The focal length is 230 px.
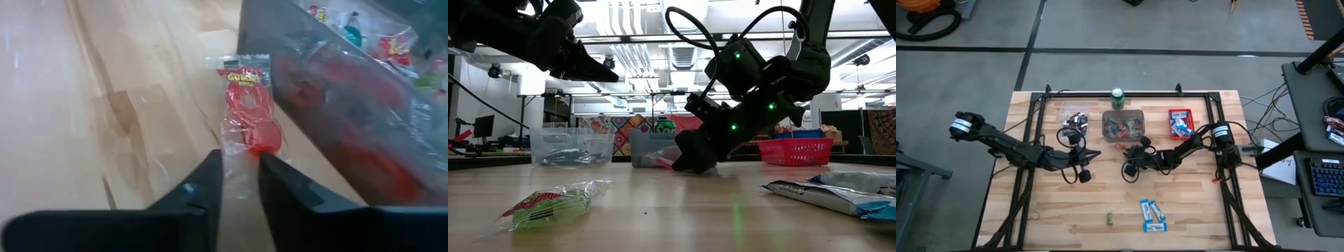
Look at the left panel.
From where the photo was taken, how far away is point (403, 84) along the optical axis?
0.076m

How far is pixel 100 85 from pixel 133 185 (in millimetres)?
62

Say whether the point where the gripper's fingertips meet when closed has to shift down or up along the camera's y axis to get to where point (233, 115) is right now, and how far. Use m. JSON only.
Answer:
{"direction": "up", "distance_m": 0.022}

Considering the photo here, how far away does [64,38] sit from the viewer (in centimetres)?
14.2

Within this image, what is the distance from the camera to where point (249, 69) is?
117 mm

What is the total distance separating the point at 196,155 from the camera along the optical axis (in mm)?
107

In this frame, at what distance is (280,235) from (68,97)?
0.116 m

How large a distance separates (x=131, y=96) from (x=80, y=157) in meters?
0.040

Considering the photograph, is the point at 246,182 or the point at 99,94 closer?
the point at 246,182

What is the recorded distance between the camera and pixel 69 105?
11.1 cm

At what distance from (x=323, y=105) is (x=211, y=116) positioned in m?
0.056

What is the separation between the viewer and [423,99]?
7.3 cm

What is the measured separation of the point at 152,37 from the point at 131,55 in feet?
0.081

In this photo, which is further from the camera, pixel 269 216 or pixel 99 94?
pixel 99 94

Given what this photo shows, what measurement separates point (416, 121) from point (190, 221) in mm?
83

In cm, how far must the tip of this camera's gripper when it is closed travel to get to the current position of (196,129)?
2.9

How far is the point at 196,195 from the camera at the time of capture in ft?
0.209

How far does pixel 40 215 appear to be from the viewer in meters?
0.034

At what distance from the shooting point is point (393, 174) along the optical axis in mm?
91

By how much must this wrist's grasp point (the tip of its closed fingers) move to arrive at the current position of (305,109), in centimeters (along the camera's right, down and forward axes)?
(3.3, -2.7, 1.2)

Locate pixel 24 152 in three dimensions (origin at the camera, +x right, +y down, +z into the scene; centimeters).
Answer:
(-8.2, 1.2, 9.3)

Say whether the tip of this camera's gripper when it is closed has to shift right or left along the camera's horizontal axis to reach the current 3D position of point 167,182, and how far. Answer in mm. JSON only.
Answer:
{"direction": "left", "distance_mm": 34}

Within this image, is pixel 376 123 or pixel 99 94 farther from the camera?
pixel 99 94

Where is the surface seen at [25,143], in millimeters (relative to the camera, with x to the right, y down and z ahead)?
(-84, 8, 96)

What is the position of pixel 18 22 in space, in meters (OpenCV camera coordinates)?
(-0.130, -0.064, 0.144)
